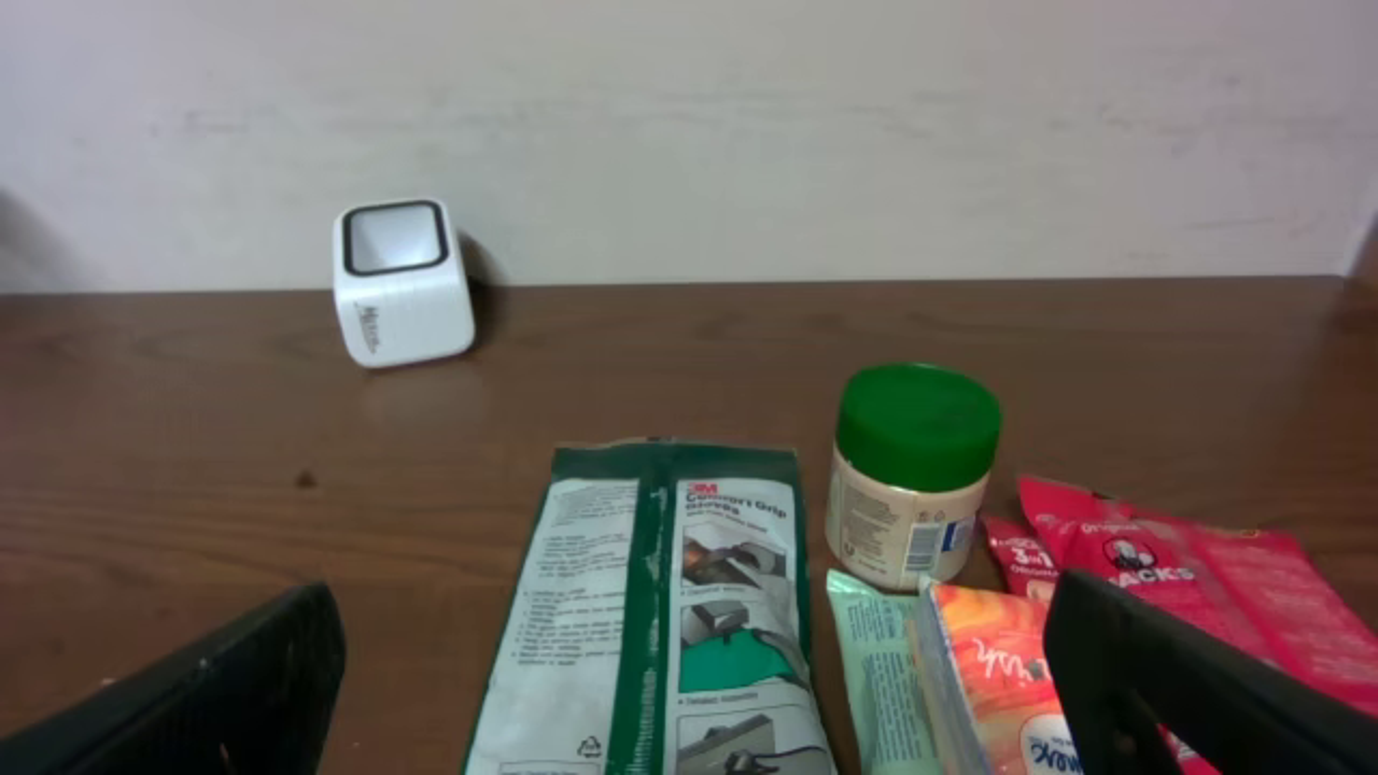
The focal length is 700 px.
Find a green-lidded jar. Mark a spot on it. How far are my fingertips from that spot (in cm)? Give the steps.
Where the fingertips would meet: at (680, 641), depth ≈ 9.5 cm
Green-lidded jar: at (916, 440), depth ≈ 27.6 cm
Forward = object depth - fingertip depth = 27.6 - 9.5 = 18.1 cm
Right of the fingertips ≈ 9.2 cm
Down from the fingertips ≈ -1.3 cm
Total distance = √(forward² + right² + down²) = √(18.1² + 9.2² + (-1.3)²) = 20.3 cm
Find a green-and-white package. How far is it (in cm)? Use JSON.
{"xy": [649, 681], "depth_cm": 26.0}
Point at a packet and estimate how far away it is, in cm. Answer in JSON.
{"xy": [1021, 556], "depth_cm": 31.6}
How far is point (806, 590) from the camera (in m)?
0.311
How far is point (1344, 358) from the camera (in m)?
0.485
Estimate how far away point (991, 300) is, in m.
0.578
